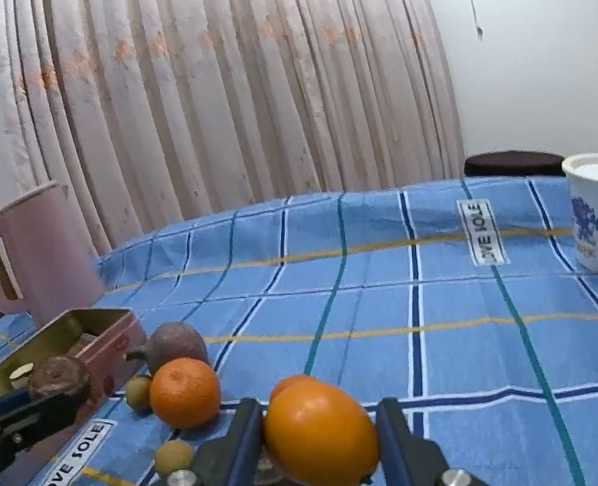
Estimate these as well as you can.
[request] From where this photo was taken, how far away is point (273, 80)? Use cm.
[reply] 144.1 centimetres.
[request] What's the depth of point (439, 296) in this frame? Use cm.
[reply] 29.4 centimetres.
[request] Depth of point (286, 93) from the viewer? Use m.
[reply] 1.471 metres.
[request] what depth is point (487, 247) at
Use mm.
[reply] 358 millimetres.
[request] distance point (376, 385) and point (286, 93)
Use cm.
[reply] 145.1 centimetres.
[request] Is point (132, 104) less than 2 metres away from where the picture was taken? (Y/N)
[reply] Y.
